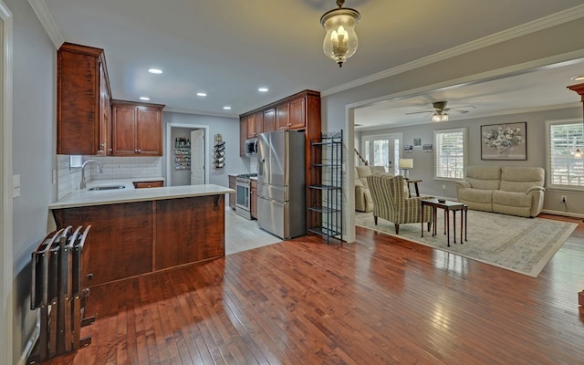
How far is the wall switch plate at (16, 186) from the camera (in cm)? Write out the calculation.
Endpoints: (16, 174), (16, 197)
Actual span ≈ 13.8 cm
Apparent span = 197 - 174 = 23 px
Focal length ≈ 260 px
Depth = focal length * actual span / apparent span = 260 * 13.8 / 23 = 156.0 cm
